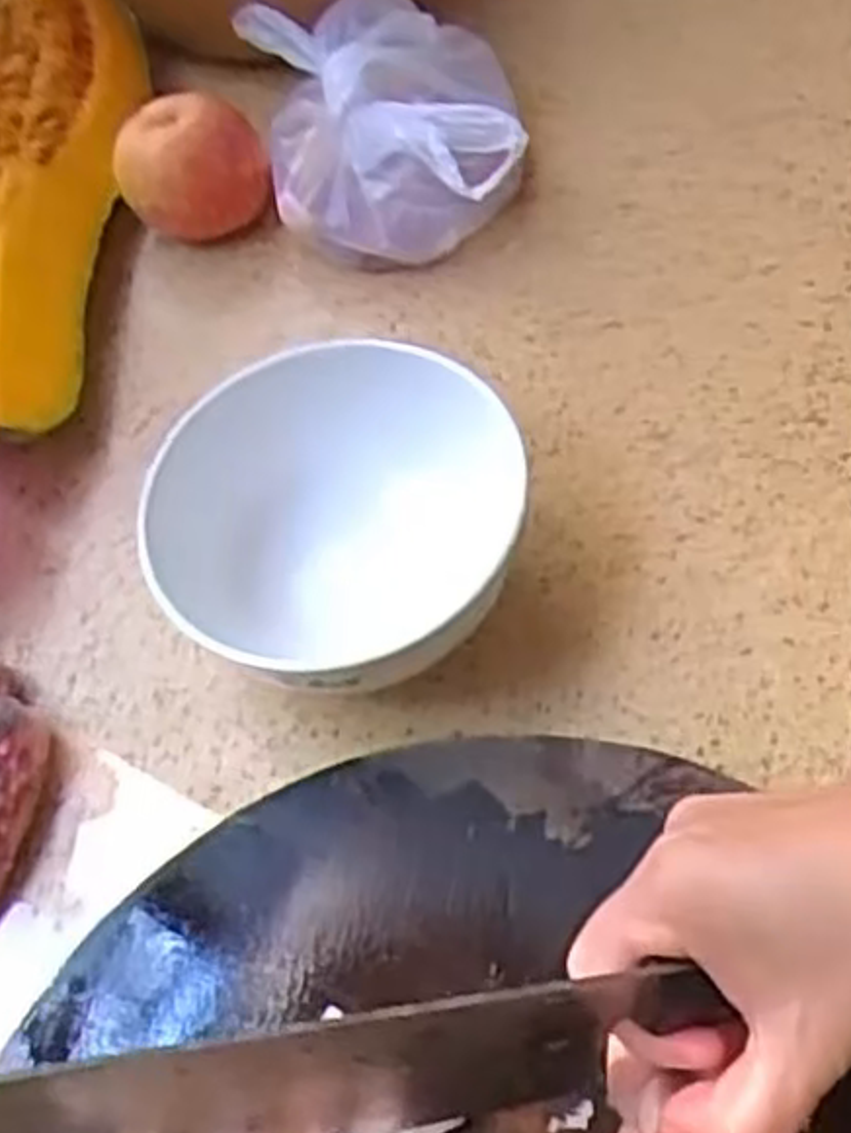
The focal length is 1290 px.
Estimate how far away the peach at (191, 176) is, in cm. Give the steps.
Endpoints: (113, 167), (270, 167)
Actual size ~ 8.5 cm
Apparent size = 270 - 113 = 157 px
Depth = focal length * actual size / apparent size = 1290 * 8.5 / 157 = 69.8 cm
